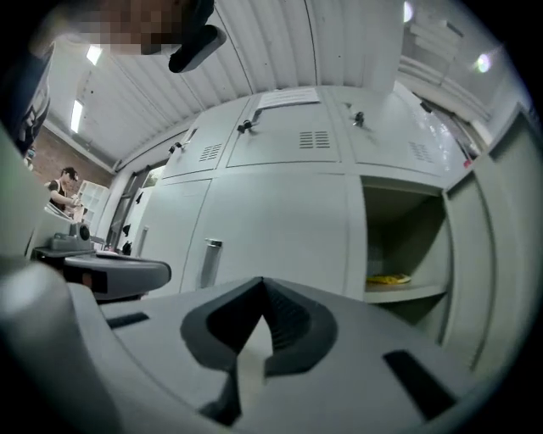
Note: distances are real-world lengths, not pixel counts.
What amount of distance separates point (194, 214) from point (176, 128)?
6.902 ft

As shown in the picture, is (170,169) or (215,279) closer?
(215,279)

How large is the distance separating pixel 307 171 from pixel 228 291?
0.763 ft

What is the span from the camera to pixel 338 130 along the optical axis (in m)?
0.251

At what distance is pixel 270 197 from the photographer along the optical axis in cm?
23.4

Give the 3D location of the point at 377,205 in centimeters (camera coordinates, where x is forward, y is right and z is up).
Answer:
(27.3, 29.5, 2.7)

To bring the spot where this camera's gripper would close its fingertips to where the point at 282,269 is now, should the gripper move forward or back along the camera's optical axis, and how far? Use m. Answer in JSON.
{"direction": "forward", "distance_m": 0.078}

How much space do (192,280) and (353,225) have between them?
30.4 cm

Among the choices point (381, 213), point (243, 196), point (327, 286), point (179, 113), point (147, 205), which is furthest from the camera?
point (179, 113)

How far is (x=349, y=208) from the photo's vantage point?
0.189 meters

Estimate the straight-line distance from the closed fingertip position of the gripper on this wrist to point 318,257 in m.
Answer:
0.112

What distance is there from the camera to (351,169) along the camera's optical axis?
21.1cm

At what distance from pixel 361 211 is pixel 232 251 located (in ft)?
0.749

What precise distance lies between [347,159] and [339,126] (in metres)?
0.117

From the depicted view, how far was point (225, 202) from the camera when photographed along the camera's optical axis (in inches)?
10.15

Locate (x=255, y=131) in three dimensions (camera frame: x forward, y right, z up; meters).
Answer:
(0.322, -0.027, 0.237)

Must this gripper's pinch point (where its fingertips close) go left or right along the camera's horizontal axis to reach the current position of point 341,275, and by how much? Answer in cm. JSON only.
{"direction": "right", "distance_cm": 11.7}

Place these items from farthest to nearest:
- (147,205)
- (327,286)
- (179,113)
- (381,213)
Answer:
(179,113)
(147,205)
(381,213)
(327,286)

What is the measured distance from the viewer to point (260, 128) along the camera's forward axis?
323mm

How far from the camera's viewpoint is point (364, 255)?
160 millimetres

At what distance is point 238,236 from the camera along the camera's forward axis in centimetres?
22.2

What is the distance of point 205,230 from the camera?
0.245 meters

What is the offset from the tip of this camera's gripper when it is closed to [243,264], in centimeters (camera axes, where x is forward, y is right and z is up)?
(9.5, -2.9, -2.6)

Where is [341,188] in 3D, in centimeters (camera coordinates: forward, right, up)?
(20.4, 13.4, 4.8)

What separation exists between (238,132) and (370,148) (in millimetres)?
351

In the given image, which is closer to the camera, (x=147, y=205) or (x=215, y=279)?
(x=215, y=279)

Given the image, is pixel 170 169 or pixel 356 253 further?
pixel 170 169
